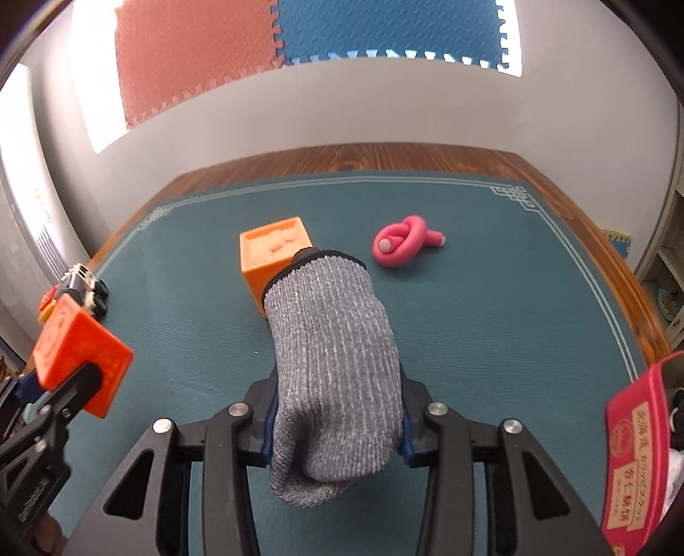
**Question:** How wide is the grey glove where the fingers would close on it (centimeters)? Tell me briefly.
**Answer:** Best guess: 4.2 cm.

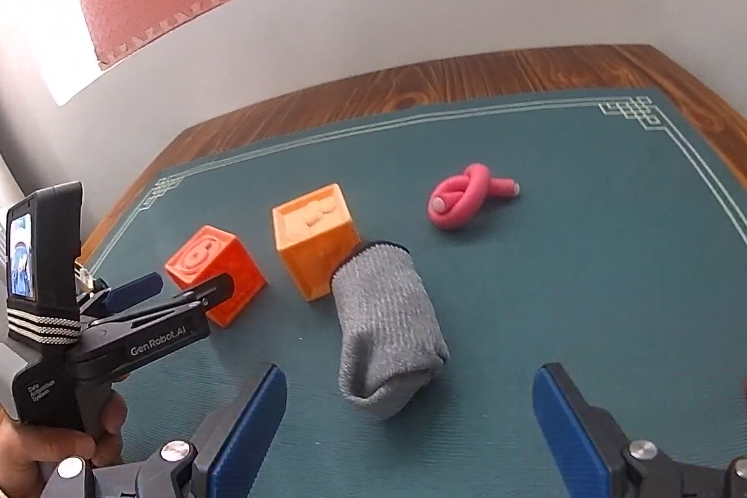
**Question:** How wide is the grey sock where the fingers would close on it (centimeters)? Tell me briefly.
**Answer:** Best guess: 4.9 cm.

